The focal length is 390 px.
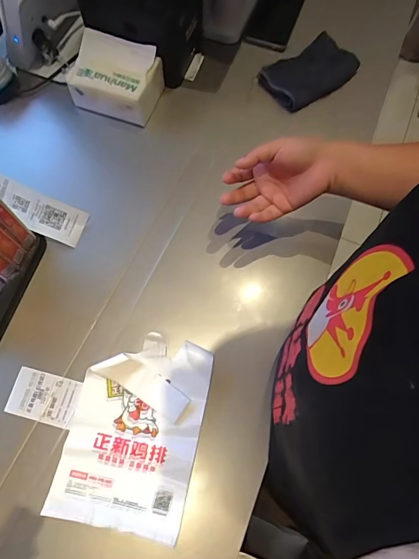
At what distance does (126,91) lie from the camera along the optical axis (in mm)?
559

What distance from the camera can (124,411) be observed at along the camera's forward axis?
463 mm

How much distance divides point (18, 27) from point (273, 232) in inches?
18.63

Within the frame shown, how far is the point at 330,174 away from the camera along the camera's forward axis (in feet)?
1.411

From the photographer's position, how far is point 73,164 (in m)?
0.694

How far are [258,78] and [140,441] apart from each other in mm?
574

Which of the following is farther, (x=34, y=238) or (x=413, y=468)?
(x=34, y=238)

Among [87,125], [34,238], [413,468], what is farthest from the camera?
[87,125]

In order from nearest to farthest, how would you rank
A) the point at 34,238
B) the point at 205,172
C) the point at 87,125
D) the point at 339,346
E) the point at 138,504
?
1. the point at 339,346
2. the point at 138,504
3. the point at 34,238
4. the point at 87,125
5. the point at 205,172

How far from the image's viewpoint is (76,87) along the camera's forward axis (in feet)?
1.886

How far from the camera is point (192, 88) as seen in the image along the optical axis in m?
0.635

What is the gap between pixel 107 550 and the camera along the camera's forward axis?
431 mm

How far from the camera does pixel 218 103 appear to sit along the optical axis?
64.7 cm

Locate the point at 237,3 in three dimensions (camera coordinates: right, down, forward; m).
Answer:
(0.047, -0.463, 0.647)

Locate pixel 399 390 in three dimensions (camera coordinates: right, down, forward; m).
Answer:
(0.104, 0.061, 0.210)

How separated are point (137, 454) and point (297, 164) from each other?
1.247ft

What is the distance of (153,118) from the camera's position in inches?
23.98

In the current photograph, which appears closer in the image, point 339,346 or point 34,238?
point 339,346

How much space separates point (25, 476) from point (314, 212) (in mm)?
497

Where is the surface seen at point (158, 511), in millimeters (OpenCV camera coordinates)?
(-57, 258, 428)

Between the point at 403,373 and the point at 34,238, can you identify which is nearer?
the point at 403,373

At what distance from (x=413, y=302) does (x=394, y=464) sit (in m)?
0.089

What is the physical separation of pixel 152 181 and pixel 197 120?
13.5 centimetres
